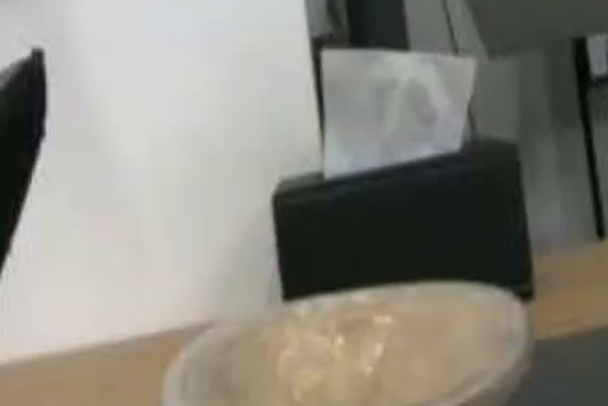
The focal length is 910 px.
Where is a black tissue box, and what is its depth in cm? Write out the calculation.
Location: (446, 217)
Opposite edges: (275, 221), (526, 219)
Apparent size = sqrt((526 - 275)^2 + (221 - 219)^2) = 251 px
True size: about 19.4 cm
Distance from the camera = focal length * true size / apparent size = 910 * 19.4 / 251 = 70.3 cm
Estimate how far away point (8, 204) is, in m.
0.116
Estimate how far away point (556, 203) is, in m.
2.977
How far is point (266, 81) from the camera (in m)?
0.901
